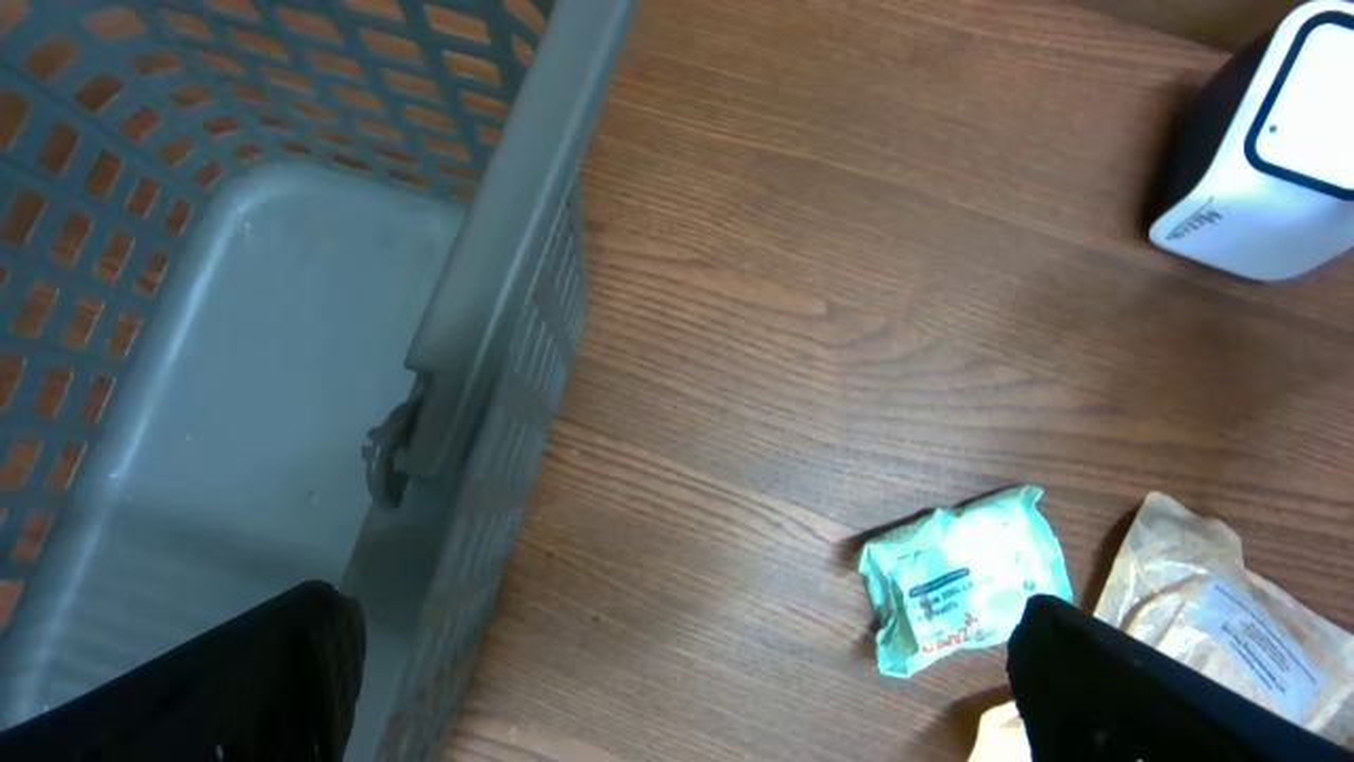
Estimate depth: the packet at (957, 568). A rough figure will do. around 14 in
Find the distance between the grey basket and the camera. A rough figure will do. around 16 in
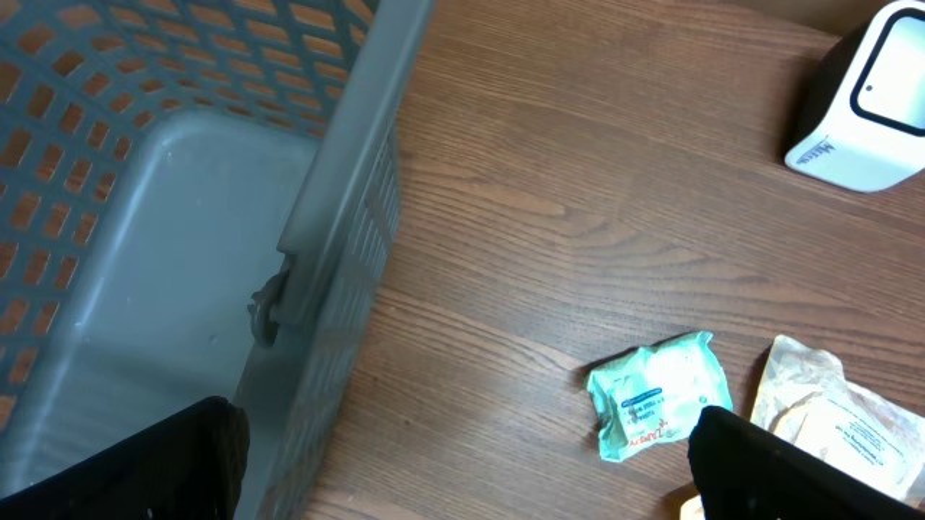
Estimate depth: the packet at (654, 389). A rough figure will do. around 14 in
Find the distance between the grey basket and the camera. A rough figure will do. around 16 in
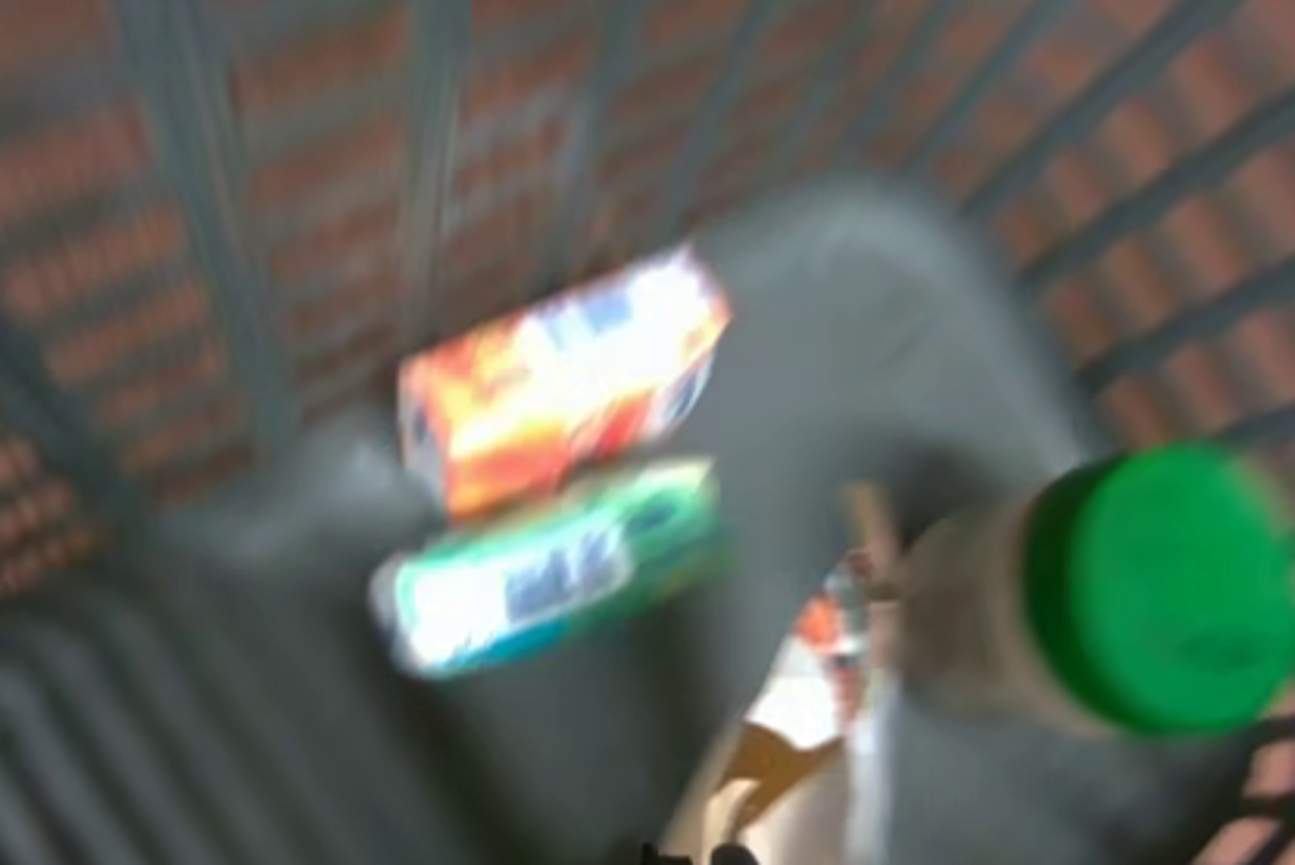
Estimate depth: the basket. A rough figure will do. around 5 in
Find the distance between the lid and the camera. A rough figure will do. around 9 in
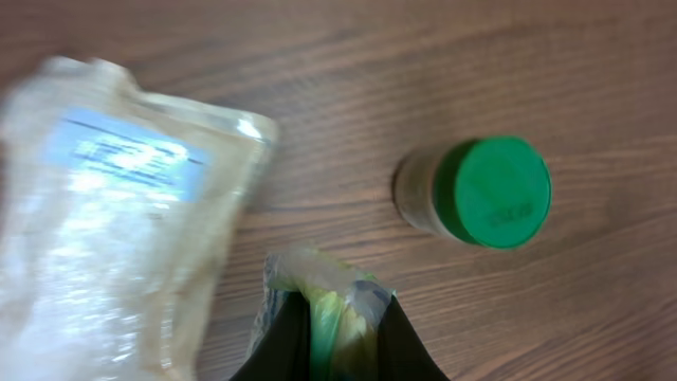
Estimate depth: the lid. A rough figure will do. around 8 in
